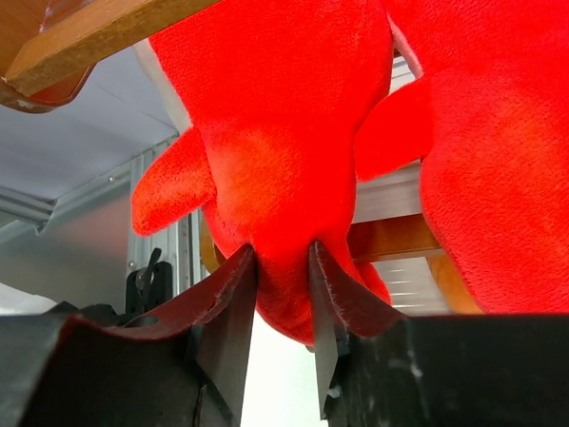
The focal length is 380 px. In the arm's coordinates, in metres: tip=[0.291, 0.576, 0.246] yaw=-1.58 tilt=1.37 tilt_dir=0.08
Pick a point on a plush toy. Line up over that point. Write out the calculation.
Plush toy: at (498, 112)
Going straight down, the gripper lands at: (282, 250)
Gap right in the picture ~ 0.085 m
Gap up in the picture ~ 0.030 m
Picture right, in the arm's axes = (cos(yaw), sin(yaw)) = (cos(-1.58), sin(-1.58)) = (-0.009, -1.000)
Picture up, in the arm's axes = (-sin(yaw), cos(yaw)) = (1.000, -0.009)
Move = gap right * picture right + gap up * picture up = 0.085 * (-0.009, -1.000) + 0.030 * (1.000, -0.009) = (0.029, -0.085) m
New position = tip + move = (0.291, 0.576) + (0.029, -0.085) = (0.320, 0.491) m
Length of the move = sqrt(0.029**2 + (-0.085)**2) = 0.090 m
Lined up to begin with (within 0.02 m)? 0.090 >= 0.02, so no
